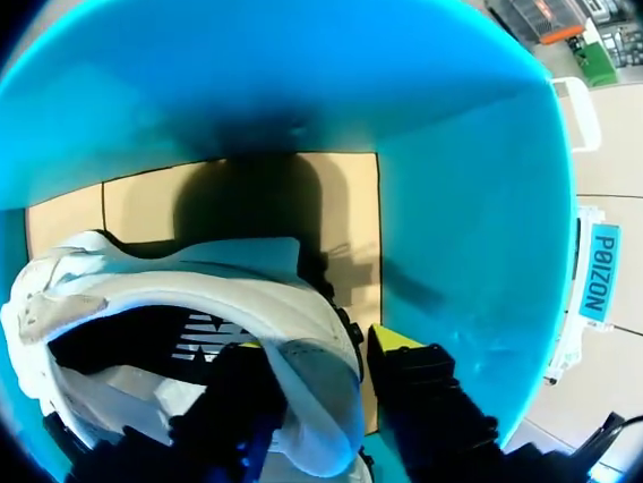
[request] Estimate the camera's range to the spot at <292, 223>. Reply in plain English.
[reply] The spot at <292, 223> appears at a camera distance of 15.7 cm.
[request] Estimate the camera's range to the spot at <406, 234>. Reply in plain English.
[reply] The spot at <406, 234> appears at a camera distance of 14.0 cm.
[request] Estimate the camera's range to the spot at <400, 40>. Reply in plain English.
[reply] The spot at <400, 40> appears at a camera distance of 4.0 cm.
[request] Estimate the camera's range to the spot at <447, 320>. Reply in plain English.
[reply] The spot at <447, 320> appears at a camera distance of 10.7 cm.
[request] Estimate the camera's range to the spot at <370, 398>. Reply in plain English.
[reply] The spot at <370, 398> appears at a camera distance of 19.0 cm.
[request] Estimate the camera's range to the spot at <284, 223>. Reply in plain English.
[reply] The spot at <284, 223> appears at a camera distance of 15.6 cm.
